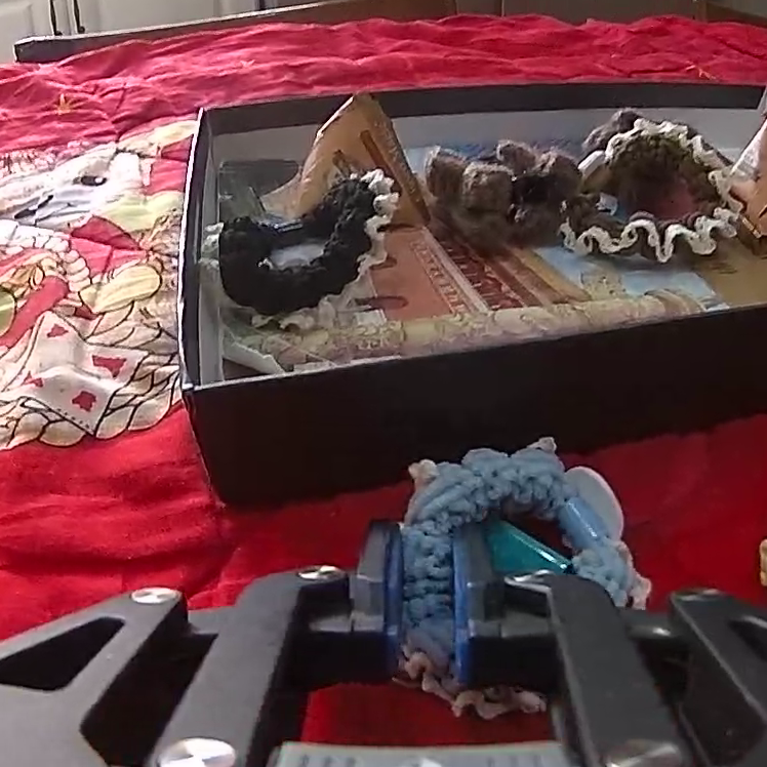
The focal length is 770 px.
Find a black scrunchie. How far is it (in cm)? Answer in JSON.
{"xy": [247, 242], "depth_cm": 24.7}
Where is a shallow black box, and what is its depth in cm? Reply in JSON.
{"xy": [338, 428], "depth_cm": 18.7}
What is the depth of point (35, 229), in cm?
33.0
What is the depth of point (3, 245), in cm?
31.5
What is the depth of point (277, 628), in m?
0.090
